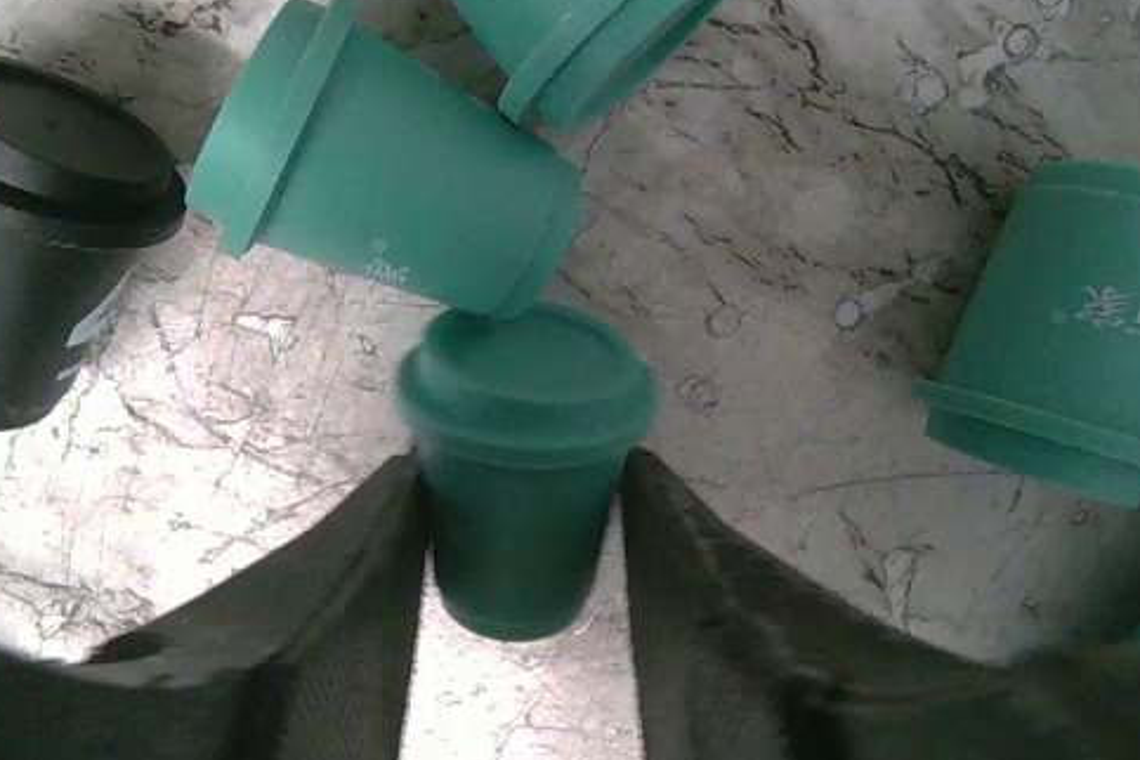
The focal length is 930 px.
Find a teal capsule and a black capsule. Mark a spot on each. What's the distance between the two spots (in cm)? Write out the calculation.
Teal capsule: pixel (522, 421), depth ≈ 12.0 cm
Black capsule: pixel (3, 244), depth ≈ 10.7 cm
Gap in the image plane ≈ 6.4 cm
Depth gap = 12.0 - 10.7 = 1.3 cm
Straight-line distance = sqrt(gap in the image plane^2 + depth gap^2) = sqrt(6.4^2 + 1.3^2) = 6.5 cm
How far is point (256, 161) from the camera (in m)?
0.104
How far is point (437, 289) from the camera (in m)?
0.122
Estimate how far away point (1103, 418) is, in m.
0.121
